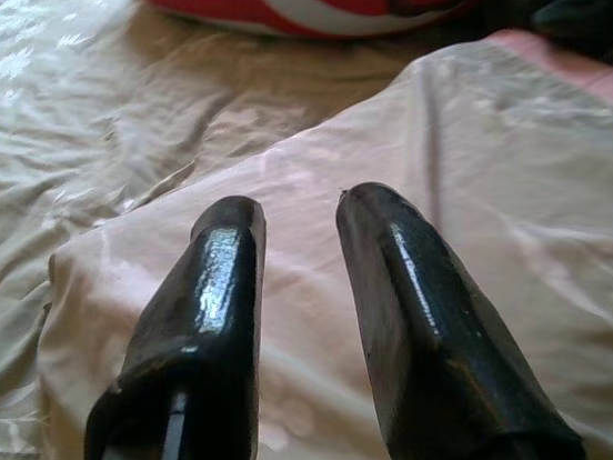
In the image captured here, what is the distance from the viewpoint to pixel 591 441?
21.5 cm

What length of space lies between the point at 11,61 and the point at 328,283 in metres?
0.734

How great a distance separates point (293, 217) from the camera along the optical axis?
34.2 centimetres

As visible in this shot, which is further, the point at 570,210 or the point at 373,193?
the point at 570,210

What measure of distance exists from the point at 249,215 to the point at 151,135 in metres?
0.562

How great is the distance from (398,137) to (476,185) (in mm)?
90

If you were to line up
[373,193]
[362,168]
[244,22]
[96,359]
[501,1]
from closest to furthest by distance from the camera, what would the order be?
[373,193], [96,359], [362,168], [501,1], [244,22]

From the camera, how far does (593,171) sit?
339 mm

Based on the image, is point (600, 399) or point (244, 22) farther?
point (244, 22)

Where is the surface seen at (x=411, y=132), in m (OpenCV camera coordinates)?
(0.095, -0.088, 0.404)

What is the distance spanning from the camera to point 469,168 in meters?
0.360

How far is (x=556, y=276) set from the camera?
279 mm

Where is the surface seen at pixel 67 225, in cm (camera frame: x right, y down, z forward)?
(-26.6, -0.6, 49.0)

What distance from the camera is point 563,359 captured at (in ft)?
0.790

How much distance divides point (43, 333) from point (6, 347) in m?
0.081

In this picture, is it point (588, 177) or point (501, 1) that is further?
point (501, 1)

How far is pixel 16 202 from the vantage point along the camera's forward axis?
1.700 ft

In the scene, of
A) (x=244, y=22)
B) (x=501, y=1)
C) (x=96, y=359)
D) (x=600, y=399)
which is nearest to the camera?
(x=600, y=399)

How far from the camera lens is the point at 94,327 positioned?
0.303 metres

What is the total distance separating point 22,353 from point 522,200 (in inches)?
16.97

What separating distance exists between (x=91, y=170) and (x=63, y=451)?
13.66 inches

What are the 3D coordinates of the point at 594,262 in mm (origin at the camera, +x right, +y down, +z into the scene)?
(182, 21, 283)

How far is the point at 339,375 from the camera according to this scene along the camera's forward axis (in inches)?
9.51
